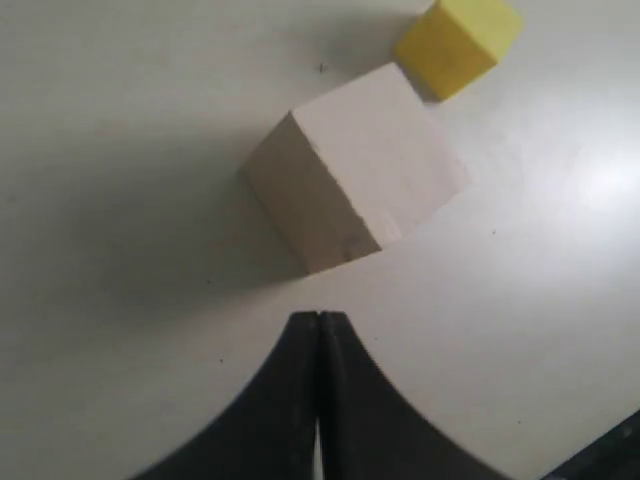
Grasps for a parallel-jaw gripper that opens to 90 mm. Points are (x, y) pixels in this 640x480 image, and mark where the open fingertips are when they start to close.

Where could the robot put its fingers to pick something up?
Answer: [[310, 97], [401, 249]]

